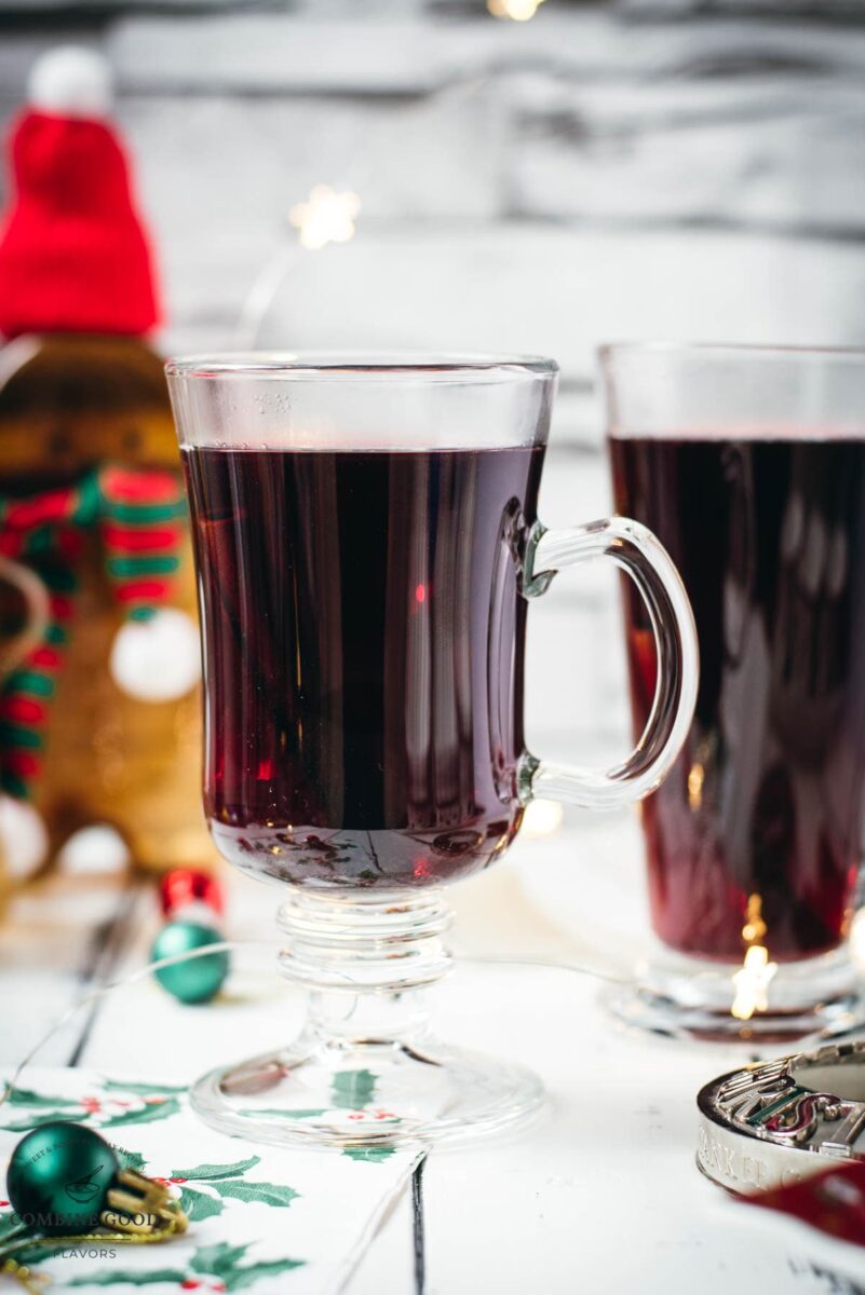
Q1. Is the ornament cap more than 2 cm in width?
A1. Nope

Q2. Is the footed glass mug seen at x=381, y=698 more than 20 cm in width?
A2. Nope

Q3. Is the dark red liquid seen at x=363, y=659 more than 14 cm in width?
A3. Nope

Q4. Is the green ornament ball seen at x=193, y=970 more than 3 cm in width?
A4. Nope

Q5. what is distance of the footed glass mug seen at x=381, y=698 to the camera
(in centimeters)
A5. The range from the camera to the footed glass mug seen at x=381, y=698 is 46.4 cm.

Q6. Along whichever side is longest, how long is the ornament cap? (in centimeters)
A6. The actual length of the ornament cap is close to 1.5 cm.

